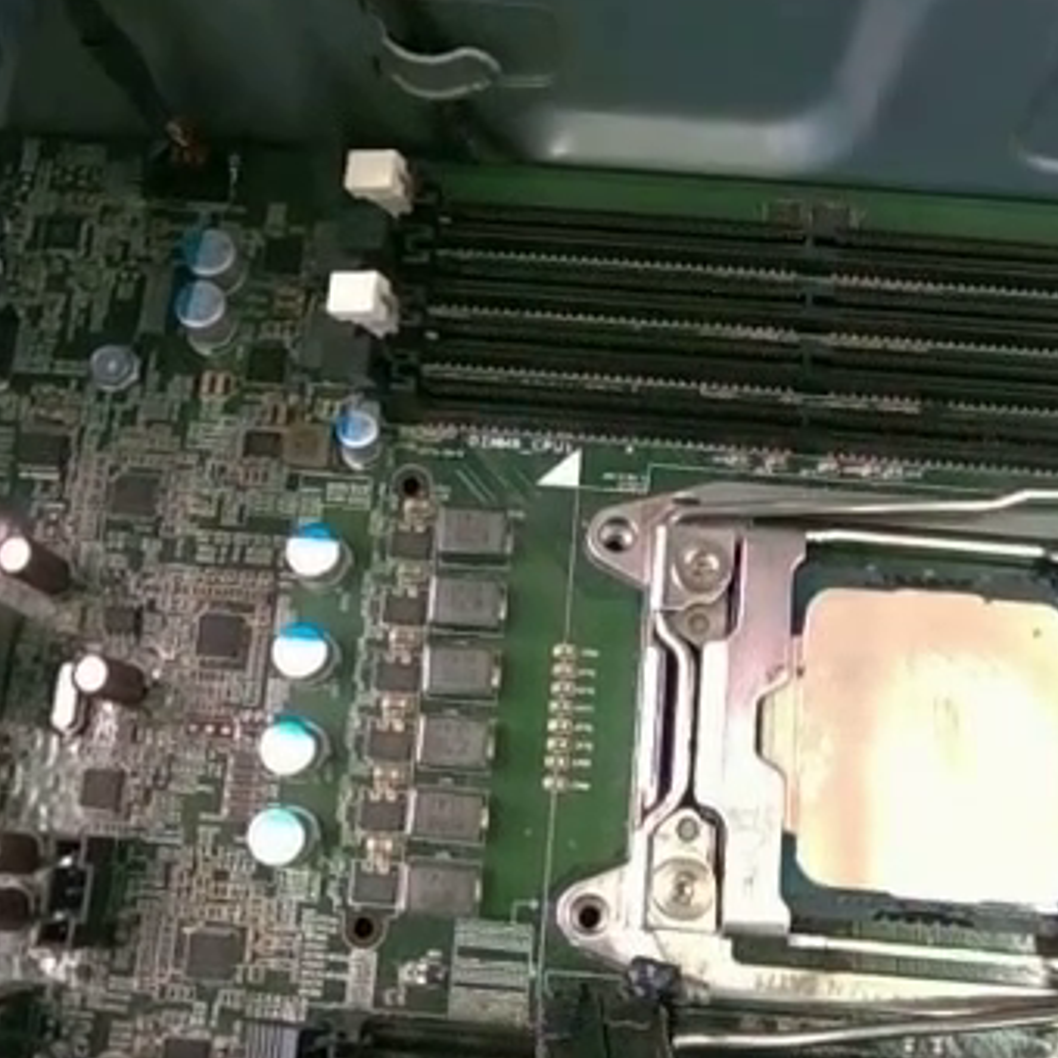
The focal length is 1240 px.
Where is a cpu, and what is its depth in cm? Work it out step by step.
Location: (941, 739)
Opposite edges: (909, 896), (934, 592)
Span in pixels = √((934 − 909)² + (896 − 592)²) = 305 px
Physical span ≈ 4.3 cm
Depth = focal length × physical span ÷ span in pixels = 1240 × 4.3 ÷ 305 = 17.5 cm
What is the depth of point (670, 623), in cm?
18.3
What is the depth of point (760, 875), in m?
0.173
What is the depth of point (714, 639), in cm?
18.2
